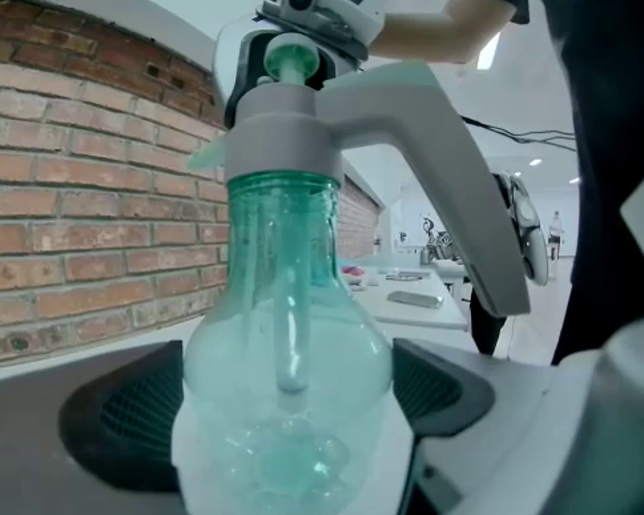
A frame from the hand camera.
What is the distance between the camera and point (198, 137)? The depth is 416 mm.
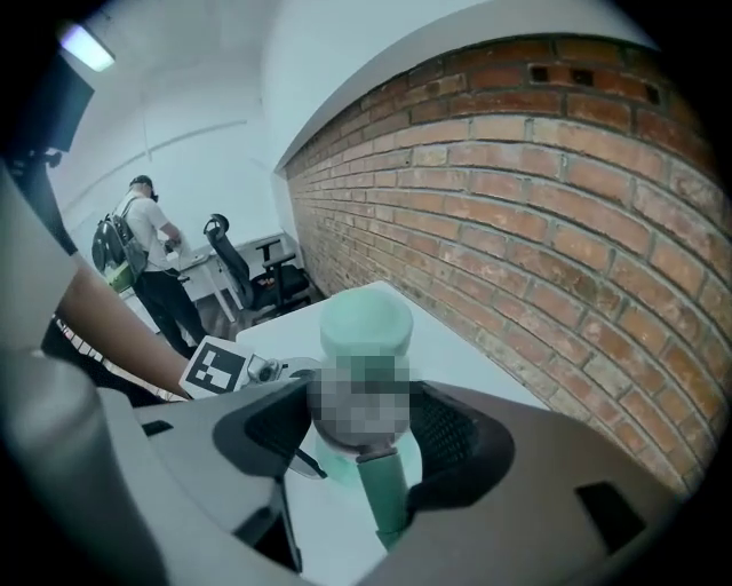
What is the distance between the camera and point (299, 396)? The depth is 79 mm.
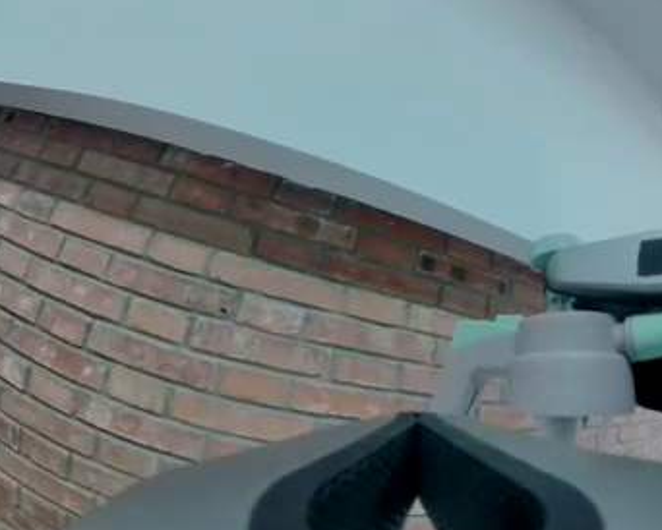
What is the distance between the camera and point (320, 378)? The depth is 477 mm.
